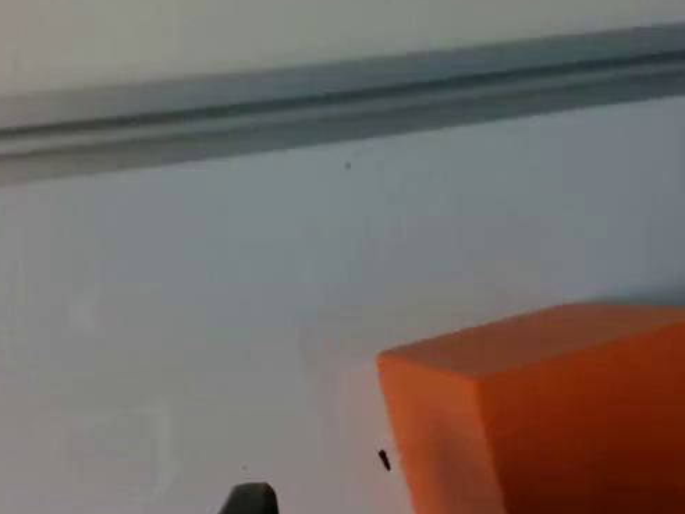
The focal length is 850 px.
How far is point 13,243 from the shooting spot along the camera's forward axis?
0.559ft

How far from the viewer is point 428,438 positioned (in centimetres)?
16.4

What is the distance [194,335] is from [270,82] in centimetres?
5.7

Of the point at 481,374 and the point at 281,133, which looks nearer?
the point at 481,374

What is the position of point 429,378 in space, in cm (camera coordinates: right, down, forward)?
(1.6, 2.2, 15.5)

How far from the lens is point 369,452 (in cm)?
18.6

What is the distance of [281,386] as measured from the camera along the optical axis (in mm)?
182

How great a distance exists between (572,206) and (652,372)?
0.070m

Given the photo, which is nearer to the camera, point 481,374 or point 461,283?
point 481,374

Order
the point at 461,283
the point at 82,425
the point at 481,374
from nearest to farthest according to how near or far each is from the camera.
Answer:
1. the point at 481,374
2. the point at 82,425
3. the point at 461,283

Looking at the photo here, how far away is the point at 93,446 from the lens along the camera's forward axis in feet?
0.561

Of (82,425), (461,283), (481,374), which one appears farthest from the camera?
(461,283)

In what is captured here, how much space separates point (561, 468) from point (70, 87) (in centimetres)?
12.2

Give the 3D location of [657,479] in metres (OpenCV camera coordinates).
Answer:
(0.051, 0.036, 0.139)

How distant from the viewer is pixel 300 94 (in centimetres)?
18.9

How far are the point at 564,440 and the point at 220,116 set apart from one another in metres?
0.098

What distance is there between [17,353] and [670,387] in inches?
4.79

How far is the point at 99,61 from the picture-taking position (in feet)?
0.597

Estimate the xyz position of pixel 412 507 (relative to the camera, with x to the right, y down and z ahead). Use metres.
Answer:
(0.016, 0.056, 0.188)

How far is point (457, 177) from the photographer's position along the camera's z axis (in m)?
0.197

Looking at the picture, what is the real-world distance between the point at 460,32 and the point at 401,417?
9.1 centimetres

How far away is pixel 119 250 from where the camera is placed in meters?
0.176

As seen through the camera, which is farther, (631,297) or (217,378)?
(631,297)
